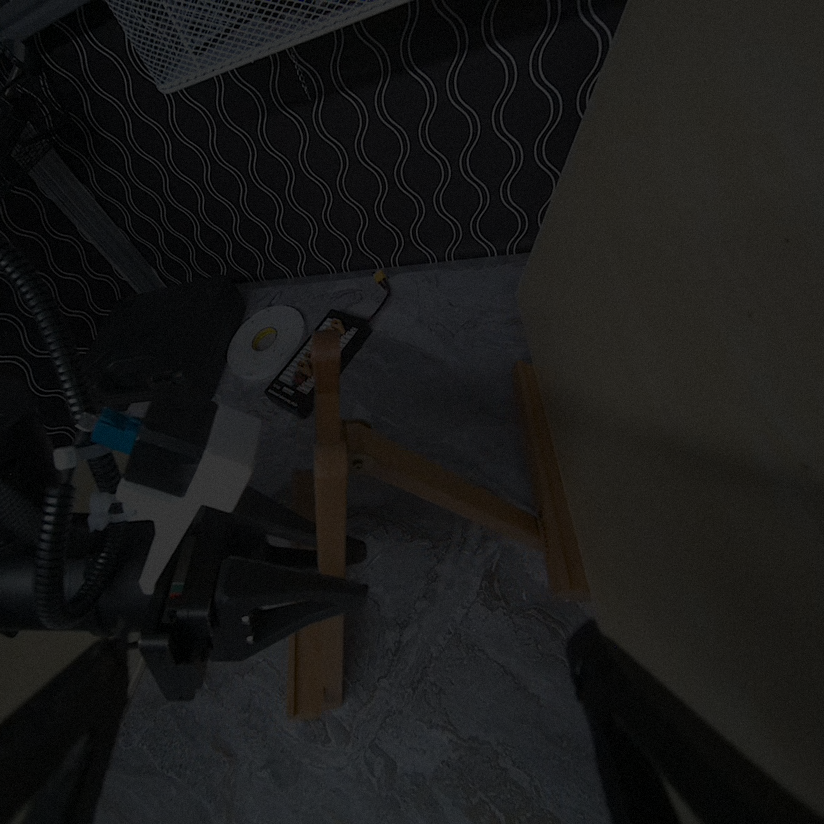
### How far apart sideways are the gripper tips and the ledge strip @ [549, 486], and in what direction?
Right: 5.7 in.

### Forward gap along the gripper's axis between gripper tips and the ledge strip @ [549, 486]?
9.0 in.

